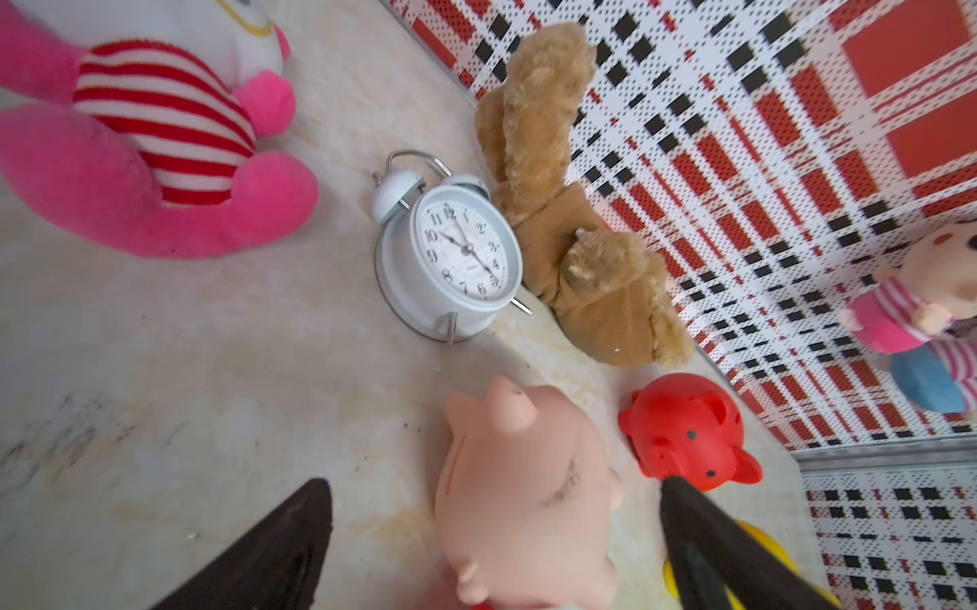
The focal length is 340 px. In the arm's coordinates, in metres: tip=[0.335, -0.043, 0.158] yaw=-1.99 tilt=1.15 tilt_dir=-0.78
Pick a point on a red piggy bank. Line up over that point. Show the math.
Red piggy bank: at (680, 422)
Spot straight below the gripper: (331, 512)
Gap right in the picture ≈ 0.279 m
Gap up in the picture ≈ 0.074 m
Picture right, in the arm's axes = (cos(yaw), sin(yaw)) = (cos(-1.99), sin(-1.99)) = (-0.407, -0.913)
Picture up, in the arm's axes = (-sin(yaw), cos(yaw)) = (0.913, -0.407)
Move = gap right × picture right + gap up × picture up = 0.279 × (-0.407, -0.913) + 0.074 × (0.913, -0.407) = (-0.046, -0.285) m
Goal = tip + move = (0.335, -0.043) + (-0.046, -0.285) = (0.289, -0.328) m
Distance to move = √((-0.046)² + (-0.285)²) = 0.289 m
Lined up before moving (within 0.02 m)? 0.289 ≥ 0.02, so no
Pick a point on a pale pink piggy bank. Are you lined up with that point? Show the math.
Pale pink piggy bank: at (530, 492)
Spot straight below the gripper: (331, 512)
Gap right in the picture ≈ 0.069 m
Gap up in the picture ≈ 0.008 m
Picture right, in the arm's axes = (cos(yaw), sin(yaw)) = (cos(-1.99), sin(-1.99)) = (-0.407, -0.913)
Picture up, in the arm's axes = (-sin(yaw), cos(yaw)) = (0.913, -0.407)
Move = gap right × picture right + gap up × picture up = 0.069 × (-0.407, -0.913) + 0.008 × (0.913, -0.407) = (-0.021, -0.066) m
Goal = tip + move = (0.335, -0.043) + (-0.021, -0.066) = (0.314, -0.109) m
Distance to move = √((-0.021)² + (-0.066)²) = 0.069 m
Lined up (within 0.02 m)? 0.069 ≥ 0.02, so no
